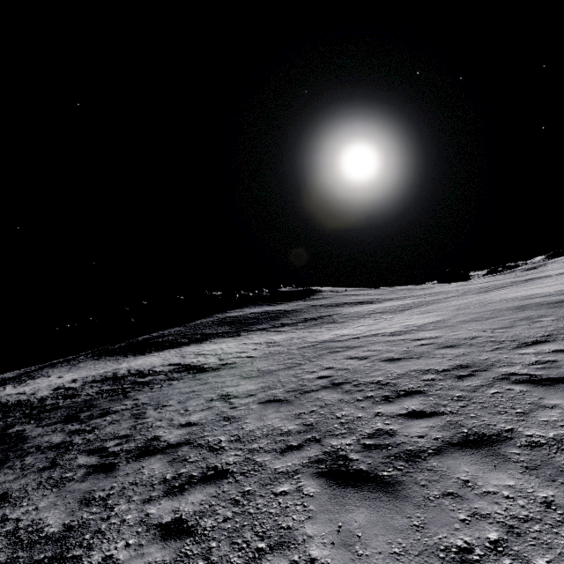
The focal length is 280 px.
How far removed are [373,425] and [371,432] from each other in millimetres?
245

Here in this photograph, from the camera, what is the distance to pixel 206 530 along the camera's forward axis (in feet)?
11.4

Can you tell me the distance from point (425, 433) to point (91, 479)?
665cm

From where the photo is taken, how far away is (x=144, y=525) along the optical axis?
3.93 m

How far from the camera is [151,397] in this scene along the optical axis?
40.5ft

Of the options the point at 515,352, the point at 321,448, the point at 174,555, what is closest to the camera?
the point at 174,555

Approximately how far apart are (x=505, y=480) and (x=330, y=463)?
2.11m

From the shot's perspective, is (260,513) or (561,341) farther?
(561,341)

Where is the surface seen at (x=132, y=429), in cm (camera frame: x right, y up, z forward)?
(-452, -447, 853)

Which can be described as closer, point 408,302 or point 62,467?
point 62,467

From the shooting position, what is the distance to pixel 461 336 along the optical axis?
33.2 feet

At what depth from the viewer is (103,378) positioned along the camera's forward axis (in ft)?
69.7

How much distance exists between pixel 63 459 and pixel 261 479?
6802mm

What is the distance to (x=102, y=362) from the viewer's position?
107 feet

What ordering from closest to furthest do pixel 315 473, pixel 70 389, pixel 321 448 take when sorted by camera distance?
pixel 315 473, pixel 321 448, pixel 70 389

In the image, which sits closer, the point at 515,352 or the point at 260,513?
the point at 260,513

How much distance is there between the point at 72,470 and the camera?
6.71 meters

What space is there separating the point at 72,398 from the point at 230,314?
41.6 m

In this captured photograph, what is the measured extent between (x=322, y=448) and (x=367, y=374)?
147 inches

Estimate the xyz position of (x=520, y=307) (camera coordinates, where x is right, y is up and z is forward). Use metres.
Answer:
(11.50, -1.21, 13.60)

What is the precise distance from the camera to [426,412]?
4949 millimetres

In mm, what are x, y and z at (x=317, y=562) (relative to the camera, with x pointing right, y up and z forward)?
(337, -2654, 2666)

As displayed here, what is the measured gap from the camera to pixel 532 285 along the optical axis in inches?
995
